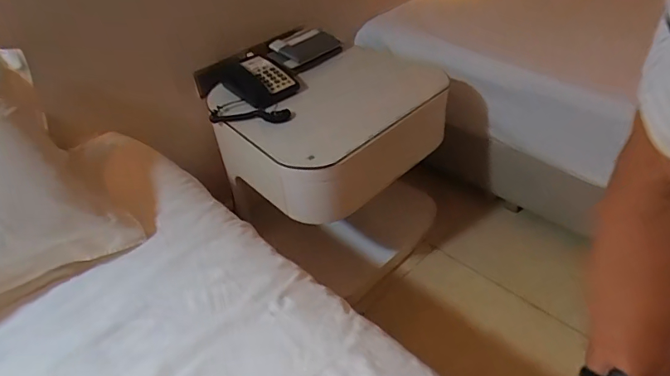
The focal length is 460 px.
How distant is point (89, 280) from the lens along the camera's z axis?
829 millimetres

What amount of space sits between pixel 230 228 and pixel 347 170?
1.058ft

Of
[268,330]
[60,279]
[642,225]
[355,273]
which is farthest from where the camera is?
[355,273]

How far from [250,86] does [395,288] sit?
76.3cm

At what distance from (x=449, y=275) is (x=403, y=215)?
24.0cm

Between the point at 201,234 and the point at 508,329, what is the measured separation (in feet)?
3.092

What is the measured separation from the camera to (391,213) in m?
1.495

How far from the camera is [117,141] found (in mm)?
1122

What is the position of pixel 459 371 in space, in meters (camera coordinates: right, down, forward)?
(0.351, 0.517, 1.298)

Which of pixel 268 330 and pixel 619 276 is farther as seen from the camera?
pixel 268 330

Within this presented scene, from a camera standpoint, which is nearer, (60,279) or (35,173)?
(35,173)

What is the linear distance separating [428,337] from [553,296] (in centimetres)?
39.5

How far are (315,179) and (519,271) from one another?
0.794 meters

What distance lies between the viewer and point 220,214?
989 millimetres

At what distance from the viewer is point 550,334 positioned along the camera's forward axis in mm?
1319

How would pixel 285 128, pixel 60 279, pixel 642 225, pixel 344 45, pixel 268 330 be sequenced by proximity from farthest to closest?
pixel 344 45 → pixel 285 128 → pixel 60 279 → pixel 268 330 → pixel 642 225

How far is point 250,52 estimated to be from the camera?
1.365 metres

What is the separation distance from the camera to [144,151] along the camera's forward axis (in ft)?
3.784

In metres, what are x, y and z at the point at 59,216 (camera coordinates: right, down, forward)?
(-0.475, 0.049, 0.796)

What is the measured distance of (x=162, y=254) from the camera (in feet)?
2.809

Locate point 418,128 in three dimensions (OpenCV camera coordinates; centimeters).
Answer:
(23.2, -16.5, 128.3)

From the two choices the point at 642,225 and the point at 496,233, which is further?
the point at 496,233

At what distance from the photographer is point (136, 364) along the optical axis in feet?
2.309
